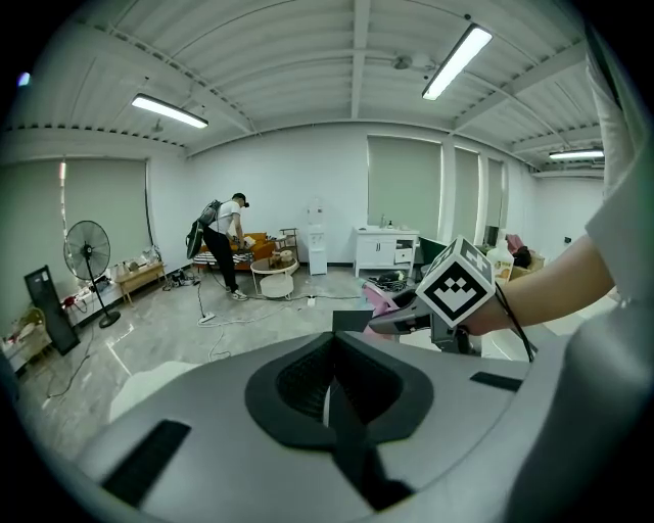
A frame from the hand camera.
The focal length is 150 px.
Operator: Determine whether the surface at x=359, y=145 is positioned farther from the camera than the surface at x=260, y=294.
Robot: yep
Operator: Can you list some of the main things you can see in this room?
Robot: I can see a standing fan, a person wearing a cap and a backpack, a round table, a white cabinet, a patterned cube, someone's arm, window blinds and ceiling lights.
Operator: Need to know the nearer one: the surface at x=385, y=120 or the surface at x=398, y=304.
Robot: The nearer one is the surface at x=398, y=304.
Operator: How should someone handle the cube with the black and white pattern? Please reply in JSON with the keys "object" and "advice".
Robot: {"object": "cube with black and white pattern", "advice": "Hold it by its edges and keep the printed faces clean, flat and uncovered."}
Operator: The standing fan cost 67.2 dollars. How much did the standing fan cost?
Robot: 67.2 dollars
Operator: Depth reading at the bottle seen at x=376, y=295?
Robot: It's 0.25 meters away.
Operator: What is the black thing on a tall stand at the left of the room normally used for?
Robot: It is a standing fan, used to move air around and keep people cool.
